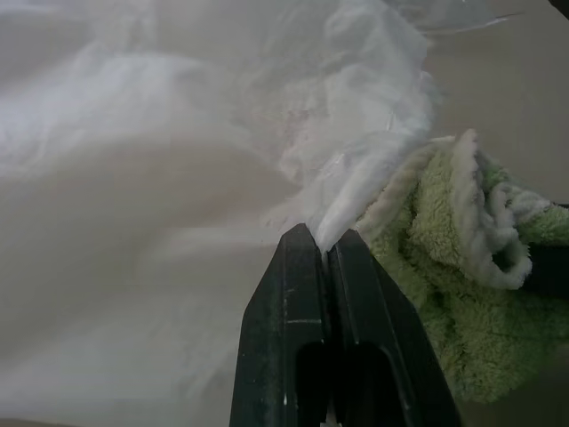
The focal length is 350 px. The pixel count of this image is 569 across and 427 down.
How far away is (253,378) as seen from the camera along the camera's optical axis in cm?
5.6

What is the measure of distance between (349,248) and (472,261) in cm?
4.8

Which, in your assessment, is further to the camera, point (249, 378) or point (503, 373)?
point (503, 373)

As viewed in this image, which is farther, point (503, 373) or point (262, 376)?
point (503, 373)

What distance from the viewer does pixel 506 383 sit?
0.116 meters

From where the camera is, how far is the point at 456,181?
10.1 cm

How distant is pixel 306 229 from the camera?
84 millimetres

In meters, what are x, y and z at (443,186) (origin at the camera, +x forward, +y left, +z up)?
(0.103, -0.046, 0.008)

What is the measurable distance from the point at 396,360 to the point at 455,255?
57 mm

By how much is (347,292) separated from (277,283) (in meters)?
0.013

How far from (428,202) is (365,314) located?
0.055 meters

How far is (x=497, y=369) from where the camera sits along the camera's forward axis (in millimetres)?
115

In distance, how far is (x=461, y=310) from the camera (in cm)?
11.8

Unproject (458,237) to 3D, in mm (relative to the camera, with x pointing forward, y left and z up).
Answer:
(101, -50, -7)

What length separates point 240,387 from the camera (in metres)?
0.056

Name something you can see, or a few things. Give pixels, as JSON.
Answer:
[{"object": "thin fabric", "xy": [356, 190]}]

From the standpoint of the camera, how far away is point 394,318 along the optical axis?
6.2cm
